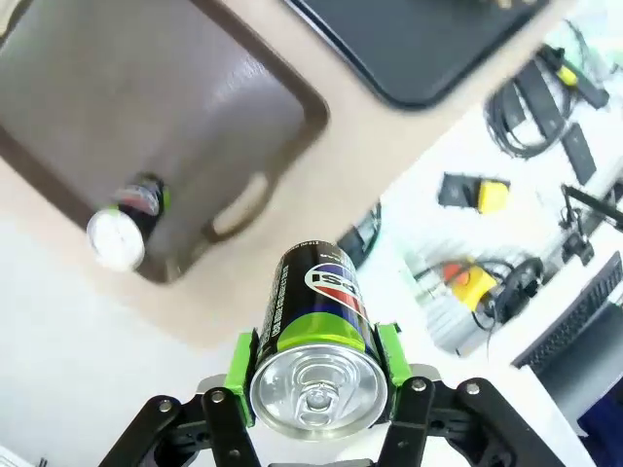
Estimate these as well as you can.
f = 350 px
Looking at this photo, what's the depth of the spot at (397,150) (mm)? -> I'd estimate 389 mm.
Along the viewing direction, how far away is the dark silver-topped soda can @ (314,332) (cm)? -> Looks like 11.3 cm.
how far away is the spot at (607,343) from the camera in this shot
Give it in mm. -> Maybe 684 mm.
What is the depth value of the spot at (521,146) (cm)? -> It's about 56.9 cm away.
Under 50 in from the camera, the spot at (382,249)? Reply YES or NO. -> YES
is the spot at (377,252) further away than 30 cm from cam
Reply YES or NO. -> YES
